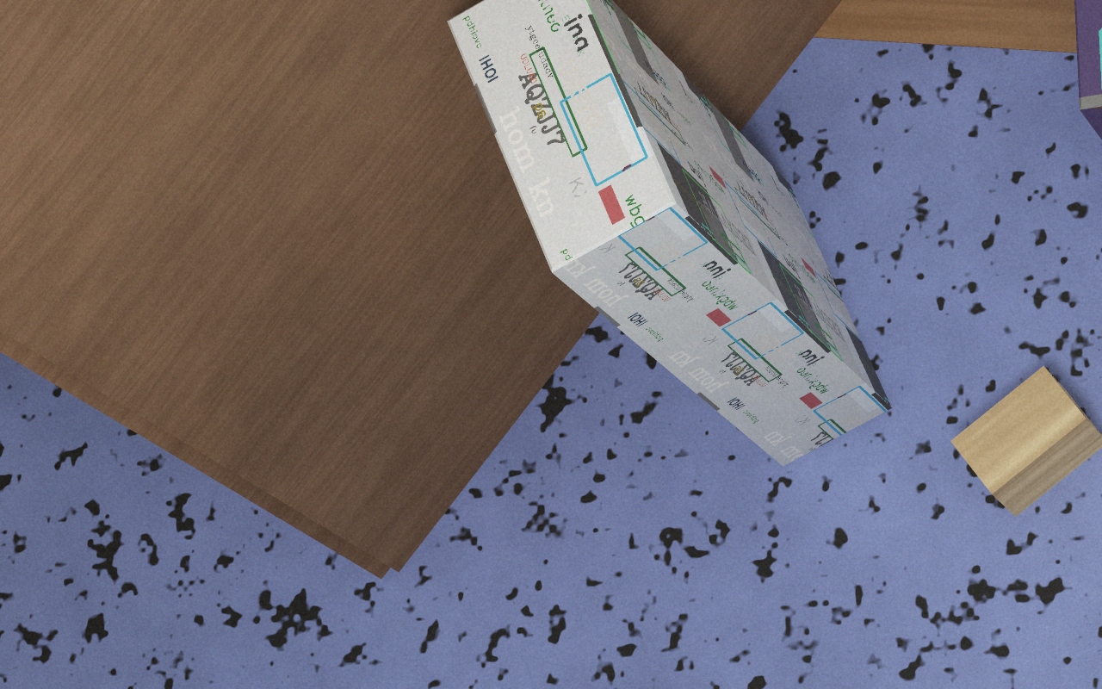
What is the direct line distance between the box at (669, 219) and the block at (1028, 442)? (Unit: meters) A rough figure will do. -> 0.17 meters
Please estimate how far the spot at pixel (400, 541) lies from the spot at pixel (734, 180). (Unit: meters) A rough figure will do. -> 0.18 meters
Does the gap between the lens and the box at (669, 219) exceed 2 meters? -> no
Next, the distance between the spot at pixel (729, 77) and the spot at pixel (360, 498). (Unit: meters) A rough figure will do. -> 0.18 meters
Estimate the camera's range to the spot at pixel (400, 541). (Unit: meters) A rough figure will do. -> 1.20 meters
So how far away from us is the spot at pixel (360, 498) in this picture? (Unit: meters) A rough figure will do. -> 1.17 meters
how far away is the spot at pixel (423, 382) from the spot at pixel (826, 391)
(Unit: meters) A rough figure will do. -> 0.12 meters
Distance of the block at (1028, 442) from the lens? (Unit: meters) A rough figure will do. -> 1.11 meters
